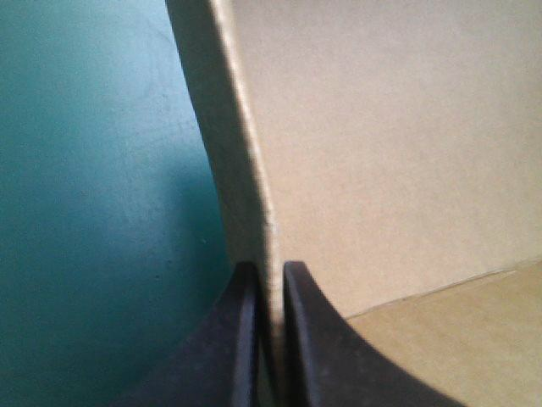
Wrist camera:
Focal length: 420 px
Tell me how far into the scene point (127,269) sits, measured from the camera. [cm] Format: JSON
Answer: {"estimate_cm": 30.9}
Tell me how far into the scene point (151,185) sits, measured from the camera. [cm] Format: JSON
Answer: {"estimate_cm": 32.5}
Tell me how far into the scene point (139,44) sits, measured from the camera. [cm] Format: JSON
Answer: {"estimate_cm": 34.6}
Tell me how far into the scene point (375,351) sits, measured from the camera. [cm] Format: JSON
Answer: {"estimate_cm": 7.4}
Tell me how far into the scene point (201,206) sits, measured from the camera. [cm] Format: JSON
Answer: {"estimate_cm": 33.1}
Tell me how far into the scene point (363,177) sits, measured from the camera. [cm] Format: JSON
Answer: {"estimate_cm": 20.8}
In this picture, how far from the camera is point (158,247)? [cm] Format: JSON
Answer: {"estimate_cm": 31.7}
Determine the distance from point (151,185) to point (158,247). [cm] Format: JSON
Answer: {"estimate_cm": 4.8}
